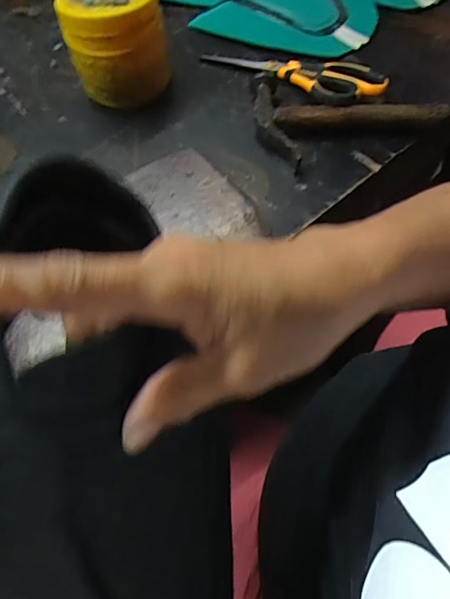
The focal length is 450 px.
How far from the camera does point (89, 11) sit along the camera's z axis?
0.396 metres

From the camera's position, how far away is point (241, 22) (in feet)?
1.717

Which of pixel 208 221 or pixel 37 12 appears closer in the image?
pixel 208 221

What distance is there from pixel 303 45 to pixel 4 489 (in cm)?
51.8

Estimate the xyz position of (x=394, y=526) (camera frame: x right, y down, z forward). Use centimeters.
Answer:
(7.0, 9.3, 18.8)

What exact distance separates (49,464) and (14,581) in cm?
5.4

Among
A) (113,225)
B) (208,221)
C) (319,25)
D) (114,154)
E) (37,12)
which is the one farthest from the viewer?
(37,12)

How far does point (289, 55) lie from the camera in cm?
49.6

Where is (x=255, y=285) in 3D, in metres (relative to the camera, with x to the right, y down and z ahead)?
(0.011, -0.005, 0.165)

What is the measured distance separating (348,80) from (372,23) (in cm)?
11.8

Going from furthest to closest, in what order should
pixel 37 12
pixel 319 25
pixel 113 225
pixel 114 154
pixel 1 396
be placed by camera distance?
pixel 37 12 > pixel 319 25 > pixel 114 154 > pixel 113 225 > pixel 1 396

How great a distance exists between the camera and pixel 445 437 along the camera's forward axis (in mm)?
215

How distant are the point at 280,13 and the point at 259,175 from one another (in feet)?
0.790

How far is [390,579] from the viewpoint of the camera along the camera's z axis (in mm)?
177

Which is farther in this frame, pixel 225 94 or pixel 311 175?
pixel 225 94

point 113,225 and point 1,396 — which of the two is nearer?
point 1,396

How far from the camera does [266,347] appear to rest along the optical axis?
0.169 meters

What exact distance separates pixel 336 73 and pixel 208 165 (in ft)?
0.584

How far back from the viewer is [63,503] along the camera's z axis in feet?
0.607

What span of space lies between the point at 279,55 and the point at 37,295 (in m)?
0.460

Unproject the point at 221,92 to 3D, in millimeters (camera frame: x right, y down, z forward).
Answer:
(-4, -225, 487)

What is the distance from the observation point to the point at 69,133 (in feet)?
1.537

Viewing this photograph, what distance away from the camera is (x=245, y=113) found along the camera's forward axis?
46.5cm
